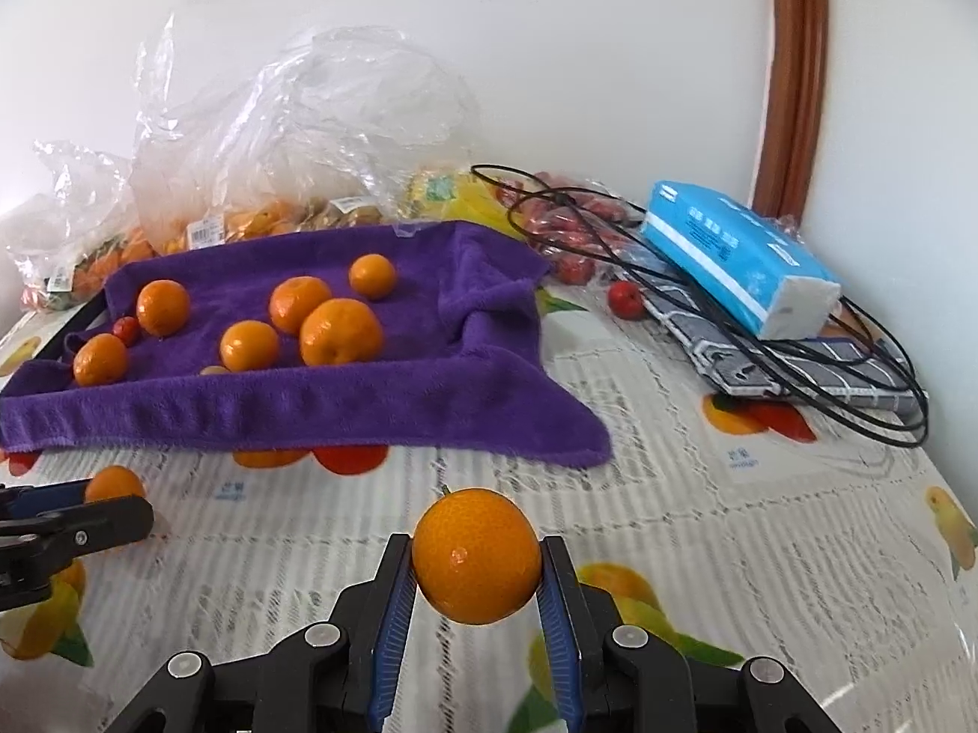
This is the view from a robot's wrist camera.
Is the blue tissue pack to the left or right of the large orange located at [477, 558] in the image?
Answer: right
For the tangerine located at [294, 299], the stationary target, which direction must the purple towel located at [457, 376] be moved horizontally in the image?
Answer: left
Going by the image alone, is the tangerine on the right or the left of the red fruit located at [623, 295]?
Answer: left
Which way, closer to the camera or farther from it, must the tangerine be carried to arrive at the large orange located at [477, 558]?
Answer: closer
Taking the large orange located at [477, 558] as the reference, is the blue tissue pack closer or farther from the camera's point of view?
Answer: farther
